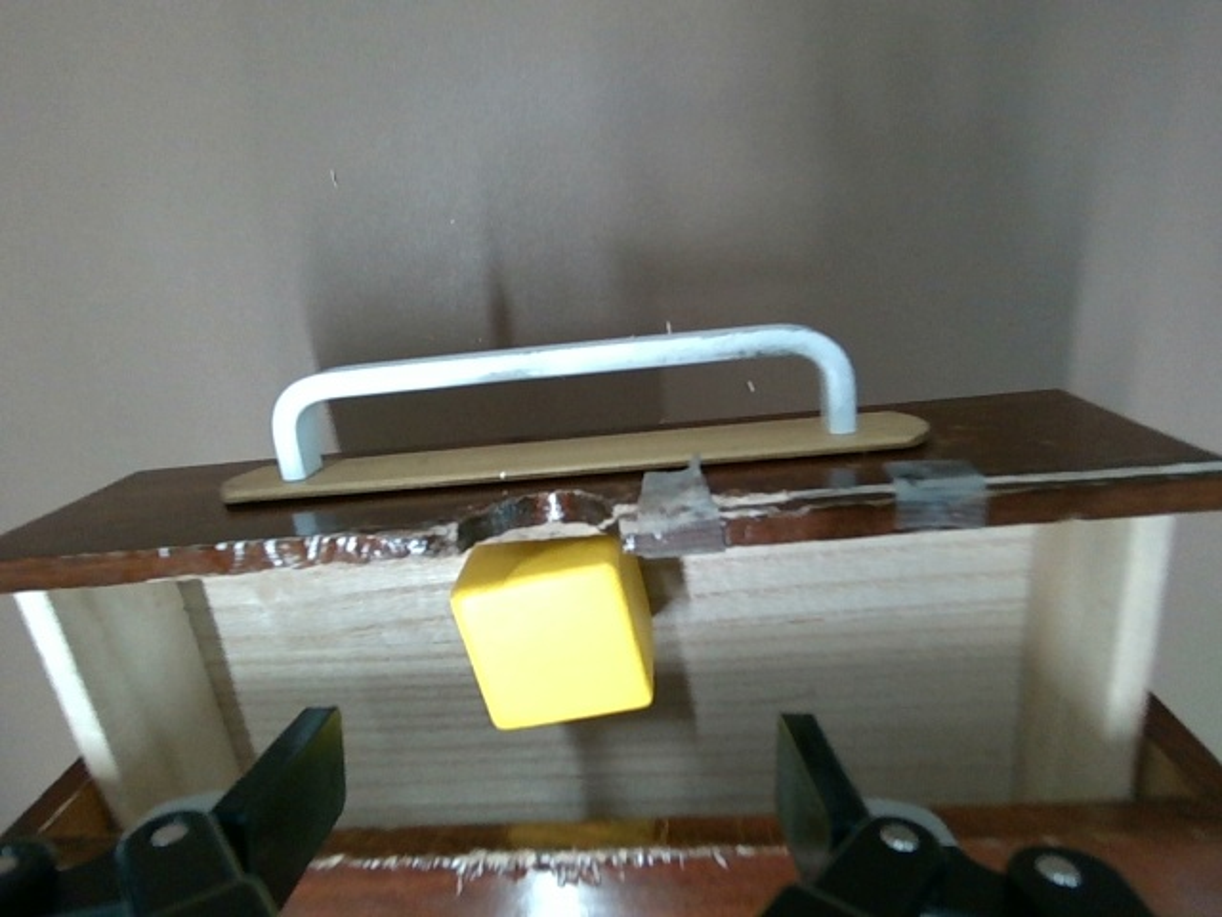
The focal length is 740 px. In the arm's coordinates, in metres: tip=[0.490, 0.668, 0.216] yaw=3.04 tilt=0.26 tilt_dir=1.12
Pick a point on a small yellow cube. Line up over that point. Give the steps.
Small yellow cube: pixel (556, 627)
Where the gripper would land: (590, 616)
Offset right in the image ≈ -0.010 m
Offset up in the image ≈ -0.003 m
Image right, in the arm's axes = (cos(yaw), sin(yaw)) = (cos(3.04), sin(3.04)) = (-0.995, 0.101)
Image up, in the arm's axes = (-sin(yaw), cos(yaw)) = (-0.101, -0.995)
Move = offset right × image right + offset up × image up = -0.010 × (-0.995, 0.101) + (-0.003) × (-0.101, -0.995) = (0.010, 0.002) m
New position = tip + move = (0.490, 0.668) + (0.010, 0.002) = (0.500, 0.670) m
Distance to move = √(0.010² + 0.002²) = 0.010 m
Already lined up (within 0.02 m)? 0.010 < 0.02, so yes
